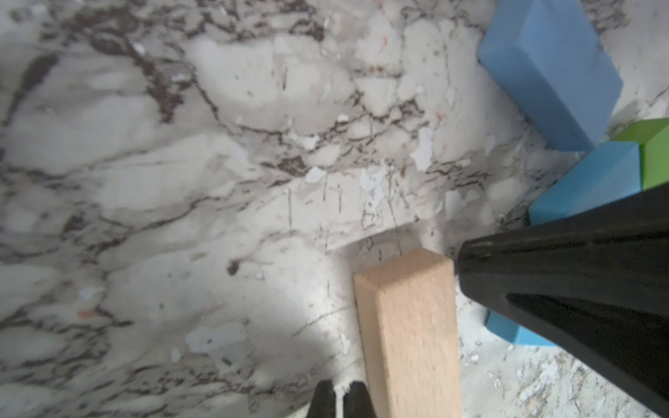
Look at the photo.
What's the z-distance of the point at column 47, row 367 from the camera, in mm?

69 mm.

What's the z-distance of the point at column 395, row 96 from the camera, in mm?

97 mm.

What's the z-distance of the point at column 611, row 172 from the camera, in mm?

129 mm.

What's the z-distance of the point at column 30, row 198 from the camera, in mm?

64 mm.

